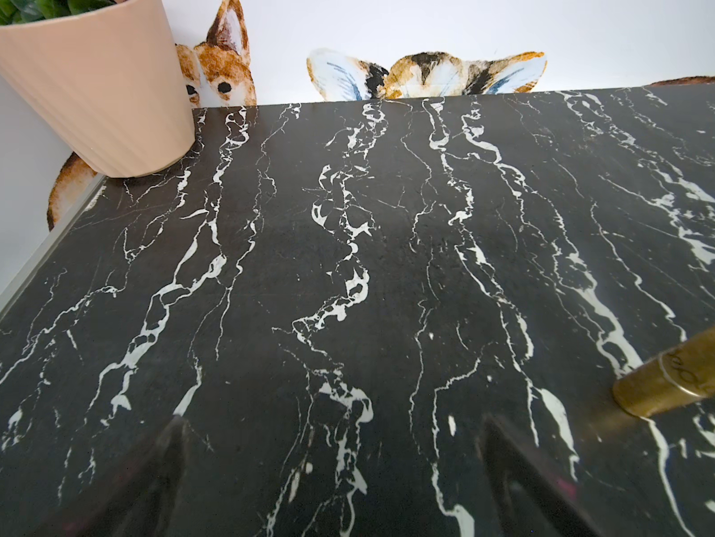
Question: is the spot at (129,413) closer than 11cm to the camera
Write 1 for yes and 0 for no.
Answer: 0

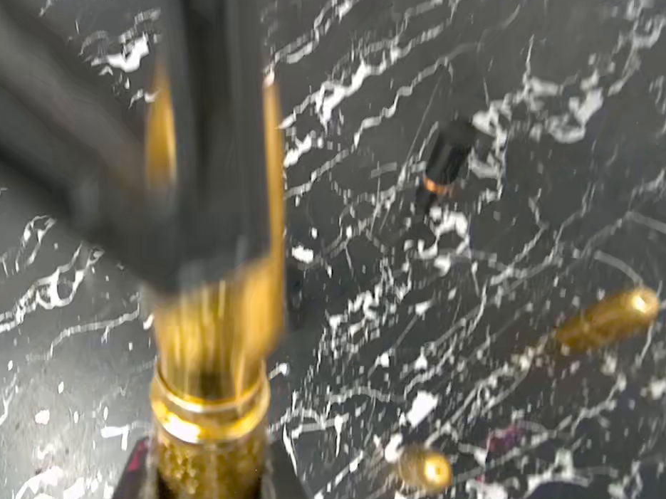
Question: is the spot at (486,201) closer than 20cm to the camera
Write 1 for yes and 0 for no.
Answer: 0

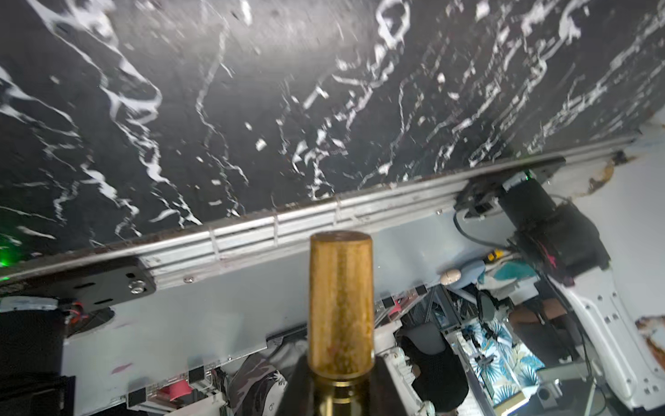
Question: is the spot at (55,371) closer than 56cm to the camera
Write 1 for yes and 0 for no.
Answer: 1

